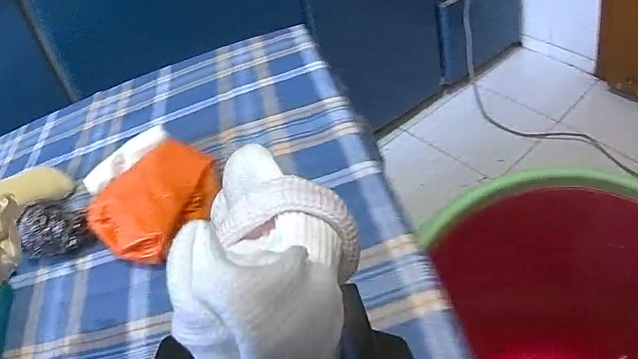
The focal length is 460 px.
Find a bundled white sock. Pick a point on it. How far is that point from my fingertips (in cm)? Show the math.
Where the fingertips would meet: pixel (285, 305), depth ~ 12.9 cm
Bundled white sock: pixel (255, 279), depth ~ 8.5 cm
Forward = object depth - fingertip depth = 8.5 - 12.9 = -4.4 cm
Right of the fingertips ~ -0.6 cm
Down from the fingertips ~ -1.8 cm
Total distance = sqrt(forward**2 + right**2 + down**2) = sqrt((-4.4)**2 + (-0.6)**2 + (-1.8)**2) = 4.8 cm
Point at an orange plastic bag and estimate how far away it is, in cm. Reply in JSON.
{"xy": [171, 187], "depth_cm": 29.7}
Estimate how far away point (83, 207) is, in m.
0.350
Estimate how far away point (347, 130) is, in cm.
32.8
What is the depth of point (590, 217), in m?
0.271
